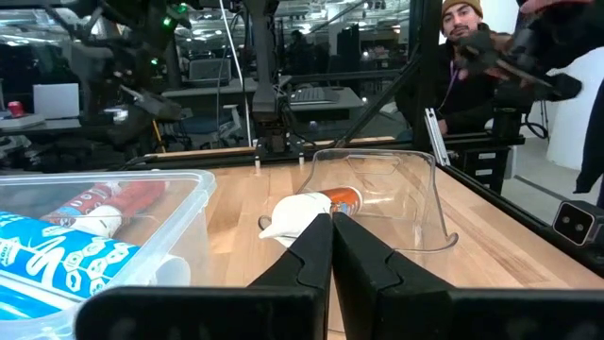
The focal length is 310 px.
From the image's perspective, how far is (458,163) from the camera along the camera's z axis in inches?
29.79

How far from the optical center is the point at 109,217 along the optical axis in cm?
29.3

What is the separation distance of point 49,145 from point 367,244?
123.08 inches

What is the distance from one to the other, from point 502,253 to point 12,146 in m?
3.278

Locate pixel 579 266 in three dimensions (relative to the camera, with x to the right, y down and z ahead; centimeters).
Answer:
(31.8, 10.8, 34.9)

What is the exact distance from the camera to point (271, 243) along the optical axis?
0.422 meters

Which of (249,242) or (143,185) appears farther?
(249,242)

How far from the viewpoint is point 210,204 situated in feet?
1.823

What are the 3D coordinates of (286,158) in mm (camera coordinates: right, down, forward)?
(-45, -36, 750)

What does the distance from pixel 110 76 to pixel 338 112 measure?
0.991m

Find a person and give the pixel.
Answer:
(462,28)

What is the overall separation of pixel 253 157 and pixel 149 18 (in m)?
0.411

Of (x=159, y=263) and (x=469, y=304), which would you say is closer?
(x=469, y=304)

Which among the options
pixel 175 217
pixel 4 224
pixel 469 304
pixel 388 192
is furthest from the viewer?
pixel 388 192

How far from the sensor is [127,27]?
0.401 metres

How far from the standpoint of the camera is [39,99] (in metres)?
2.491

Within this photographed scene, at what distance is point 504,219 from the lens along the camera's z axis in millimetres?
454

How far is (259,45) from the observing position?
0.653 meters
